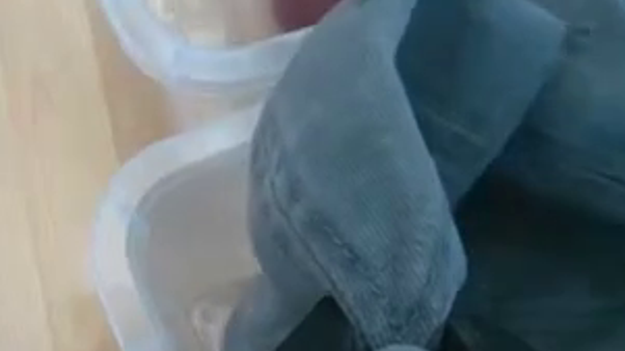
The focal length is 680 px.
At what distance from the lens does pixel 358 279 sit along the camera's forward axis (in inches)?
3.81

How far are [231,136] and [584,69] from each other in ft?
0.342

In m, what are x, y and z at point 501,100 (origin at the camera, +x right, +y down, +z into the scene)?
(0.046, -0.018, 0.165)

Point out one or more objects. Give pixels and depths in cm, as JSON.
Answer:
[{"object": "grey hat", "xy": [594, 171], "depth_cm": 18.3}]

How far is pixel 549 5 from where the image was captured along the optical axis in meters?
0.197

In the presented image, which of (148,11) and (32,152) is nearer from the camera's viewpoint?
(148,11)

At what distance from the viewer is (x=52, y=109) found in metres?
0.358

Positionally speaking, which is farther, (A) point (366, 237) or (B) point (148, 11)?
(B) point (148, 11)

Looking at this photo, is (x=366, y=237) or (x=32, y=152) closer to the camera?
(x=366, y=237)

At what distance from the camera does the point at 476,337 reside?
3.51 inches

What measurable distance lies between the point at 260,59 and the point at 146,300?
0.279 feet

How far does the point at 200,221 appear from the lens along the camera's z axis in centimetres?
21.8

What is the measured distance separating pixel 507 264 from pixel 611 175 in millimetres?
37

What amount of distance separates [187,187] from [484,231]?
0.295 ft

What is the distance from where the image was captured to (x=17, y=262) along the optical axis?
1.071 ft

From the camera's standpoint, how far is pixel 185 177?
0.206m

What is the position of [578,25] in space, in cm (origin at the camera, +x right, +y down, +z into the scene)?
(7.5, -4.2, 19.1)

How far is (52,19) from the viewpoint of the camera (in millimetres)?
376
